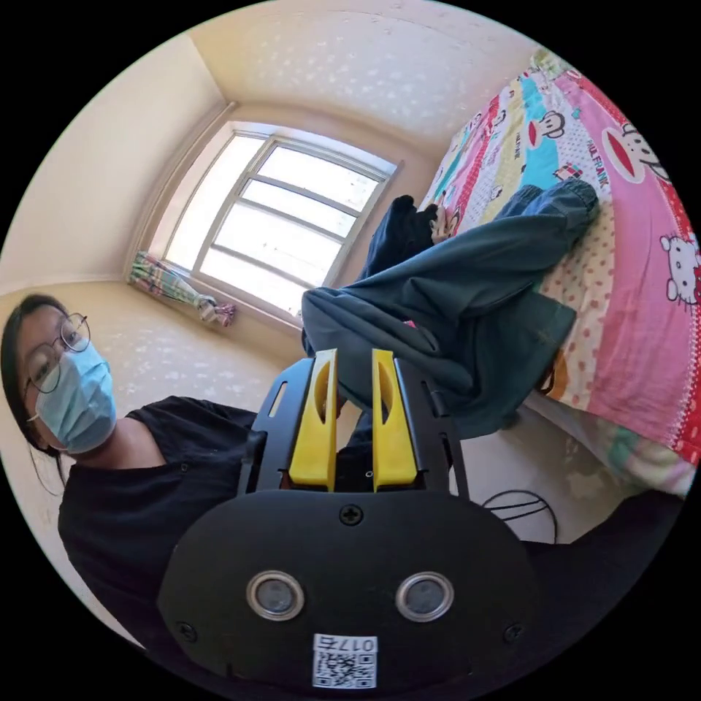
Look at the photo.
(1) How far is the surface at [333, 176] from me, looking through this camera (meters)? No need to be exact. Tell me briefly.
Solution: Seen from the camera, the surface at [333, 176] lies at a depth of 1.5 m.
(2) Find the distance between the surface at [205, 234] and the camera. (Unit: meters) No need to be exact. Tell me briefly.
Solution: The depth of the surface at [205, 234] is 1.5 m.
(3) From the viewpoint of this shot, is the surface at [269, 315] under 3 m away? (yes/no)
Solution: yes
